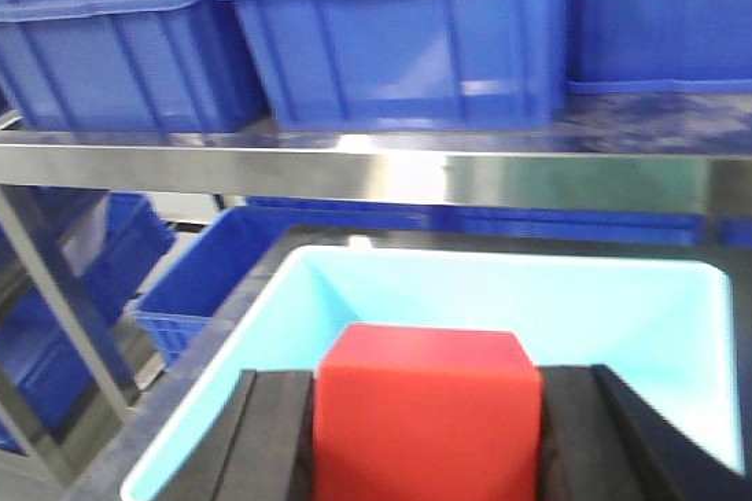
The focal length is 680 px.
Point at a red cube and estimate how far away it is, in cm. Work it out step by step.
Pixel: (424, 459)
Edges: (314, 451), (537, 460)
Size in the image = √((537 − 314)² + (460 − 451)²) = 223 px
True size ≈ 3.4 cm
Distance = focal length × true size ÷ size in the image = 680 × 3.4 ÷ 223 = 10.4 cm
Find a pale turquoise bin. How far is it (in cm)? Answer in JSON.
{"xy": [668, 320], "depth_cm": 47.3}
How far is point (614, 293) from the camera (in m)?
0.474
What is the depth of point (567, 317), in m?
0.500
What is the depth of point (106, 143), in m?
0.791
